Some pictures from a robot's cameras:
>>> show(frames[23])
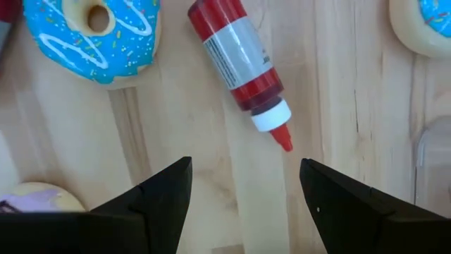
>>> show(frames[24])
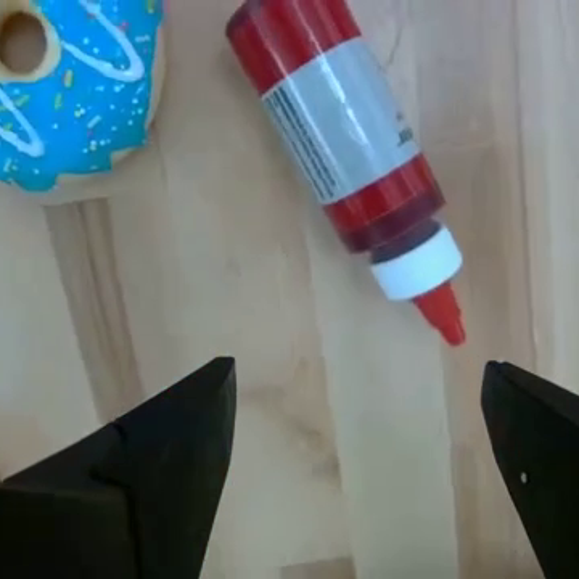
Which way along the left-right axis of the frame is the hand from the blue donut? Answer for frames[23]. right
